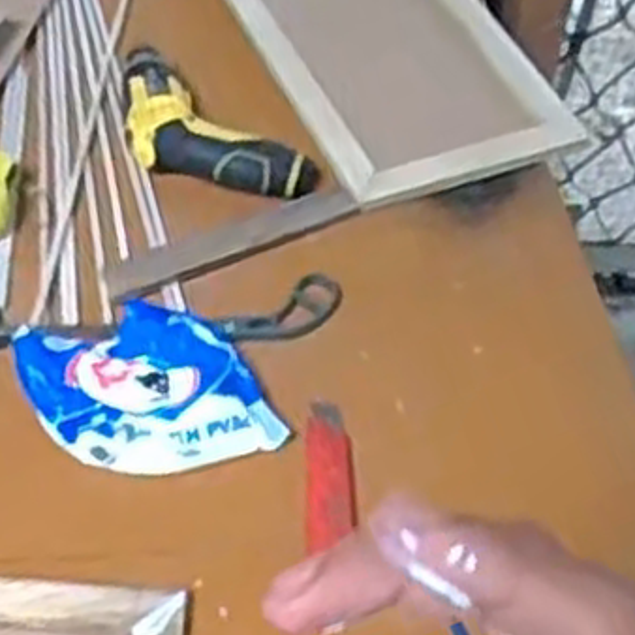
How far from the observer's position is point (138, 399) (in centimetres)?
81.8

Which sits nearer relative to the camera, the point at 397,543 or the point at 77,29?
the point at 397,543

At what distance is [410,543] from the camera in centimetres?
22.3

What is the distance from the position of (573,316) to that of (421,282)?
110 millimetres

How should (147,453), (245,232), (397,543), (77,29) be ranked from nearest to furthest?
(397,543), (147,453), (245,232), (77,29)

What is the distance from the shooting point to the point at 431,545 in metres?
0.224

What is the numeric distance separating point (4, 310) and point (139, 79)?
0.226 m

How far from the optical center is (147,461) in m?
0.806

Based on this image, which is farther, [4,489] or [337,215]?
[337,215]

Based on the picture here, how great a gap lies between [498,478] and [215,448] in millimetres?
180

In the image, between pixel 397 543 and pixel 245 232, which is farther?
pixel 245 232

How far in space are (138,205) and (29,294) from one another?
11.5 centimetres

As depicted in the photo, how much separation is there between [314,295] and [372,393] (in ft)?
0.292

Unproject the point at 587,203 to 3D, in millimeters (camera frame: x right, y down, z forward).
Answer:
(396, -169, 1908)

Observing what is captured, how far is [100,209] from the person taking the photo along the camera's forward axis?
0.955 m

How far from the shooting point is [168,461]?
80.7 centimetres

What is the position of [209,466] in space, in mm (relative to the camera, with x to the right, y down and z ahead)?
(-69, 95, 814)

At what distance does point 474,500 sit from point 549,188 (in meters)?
0.309

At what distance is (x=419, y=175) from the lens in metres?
0.996

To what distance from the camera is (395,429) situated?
85.2 cm

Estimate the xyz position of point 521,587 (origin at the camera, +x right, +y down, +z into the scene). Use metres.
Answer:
(0.035, 0.046, 0.226)

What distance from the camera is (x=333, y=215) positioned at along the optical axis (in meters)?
0.967

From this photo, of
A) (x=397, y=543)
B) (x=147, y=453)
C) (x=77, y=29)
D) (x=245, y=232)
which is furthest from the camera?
(x=77, y=29)
